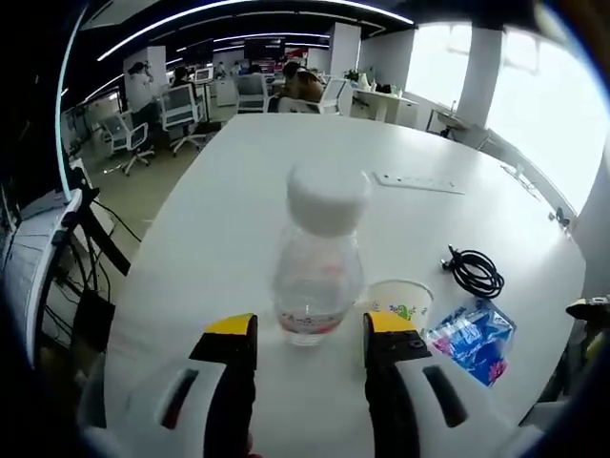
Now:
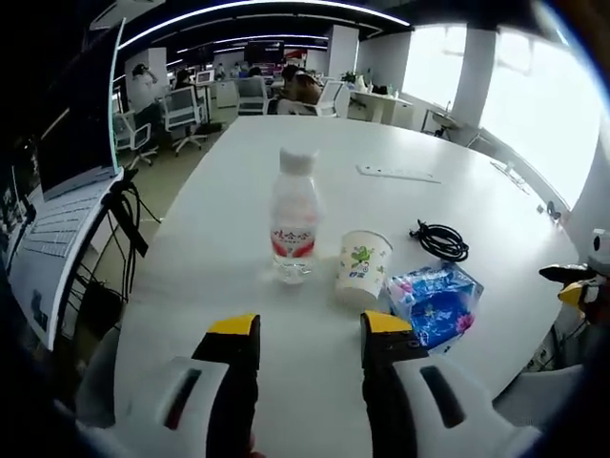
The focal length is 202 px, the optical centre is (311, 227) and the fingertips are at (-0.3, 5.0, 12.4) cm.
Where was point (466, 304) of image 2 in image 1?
[501, 351]
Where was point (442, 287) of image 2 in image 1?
[480, 337]
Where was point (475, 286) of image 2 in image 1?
[511, 331]
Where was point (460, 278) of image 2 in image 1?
[496, 320]
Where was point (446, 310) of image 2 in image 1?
[480, 360]
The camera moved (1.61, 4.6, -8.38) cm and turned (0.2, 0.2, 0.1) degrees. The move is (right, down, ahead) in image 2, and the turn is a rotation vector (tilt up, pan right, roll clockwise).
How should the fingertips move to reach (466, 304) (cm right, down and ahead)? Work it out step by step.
In image 1: (501, 351)
Lens distortion: too large to triangulate
Depth ≈ 21.4 cm
Right of the camera ≈ 22.8 cm
Down from the camera ≈ 11.3 cm
Offset = (right, down, depth) − fingertips = (22.8, 11.3, 21.4) − (-0.3, 5.0, 12.4) = (23.1, 6.3, 9.0) cm
Between the fingers? no
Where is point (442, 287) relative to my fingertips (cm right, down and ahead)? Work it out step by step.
In image 1: (480, 337)
Lens distortion: too large to triangulate
Depth ≈ 22.3 cm
Right of the camera ≈ 17.9 cm
Down from the camera ≈ 8.2 cm
Offset = (right, down, depth) − fingertips = (17.9, 8.2, 22.3) − (-0.3, 5.0, 12.4) = (18.2, 3.2, 9.9) cm
Between the fingers? no
